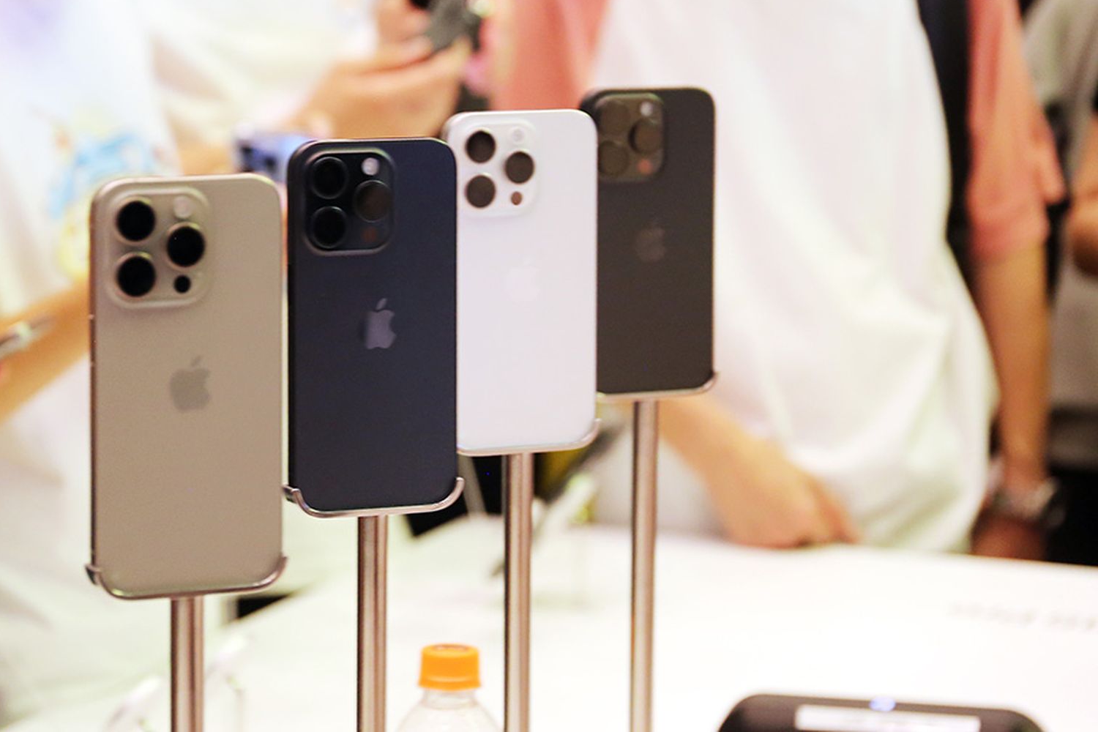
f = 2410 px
Question: Determine the length of the white iphone seen at 526,279.
Answer: 14.1 cm

Question: open gripper how much for the black iphone seen at 372,324?
Answer: 6.4 cm

Question: Hey, which is nearer the camera, the black iphone seen at 372,324 or the backpack strap?
Answer: The black iphone

Question: check: width of the natural titanium iphone seen at 186,386 < 3.3 cm? Reply YES or NO.
Answer: NO

Question: If you measured from the camera, would the pink sleeve seen at 1004,104 or the white iphone seen at 526,279 be closer?
Answer: The white iphone

